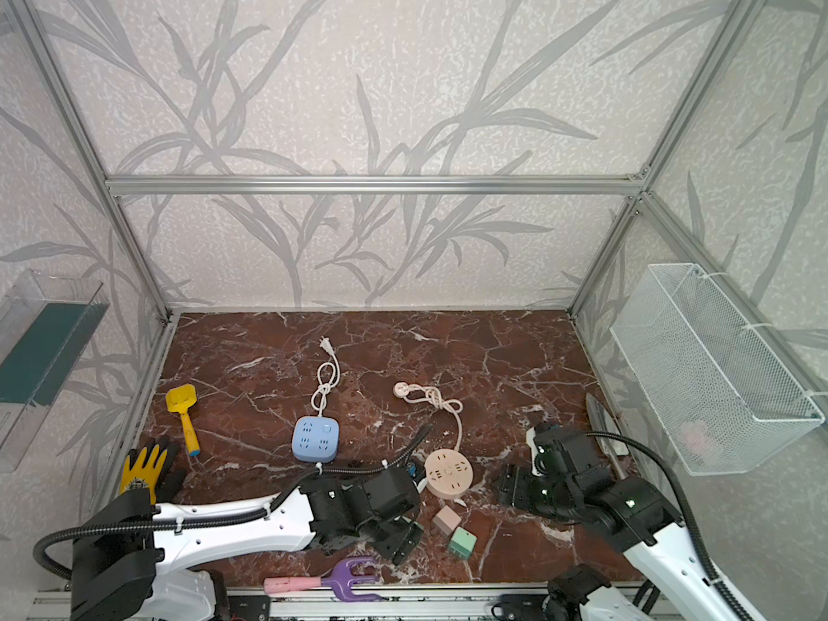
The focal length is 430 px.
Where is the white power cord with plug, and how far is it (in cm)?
(328, 373), 109.6 cm
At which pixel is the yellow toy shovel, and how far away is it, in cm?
(179, 399), 102.8 cm
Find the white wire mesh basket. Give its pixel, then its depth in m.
(716, 413), 0.782 m
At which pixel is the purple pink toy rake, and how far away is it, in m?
(342, 579), 0.782 m
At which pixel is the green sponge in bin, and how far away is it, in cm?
(44, 357), 65.2 cm
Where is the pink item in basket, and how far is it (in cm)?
(692, 433), 76.1 cm
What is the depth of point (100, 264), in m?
0.989
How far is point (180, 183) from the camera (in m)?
0.954
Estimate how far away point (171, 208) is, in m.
1.031
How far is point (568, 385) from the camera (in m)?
1.080
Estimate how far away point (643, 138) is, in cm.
91.1
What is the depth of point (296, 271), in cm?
118.7
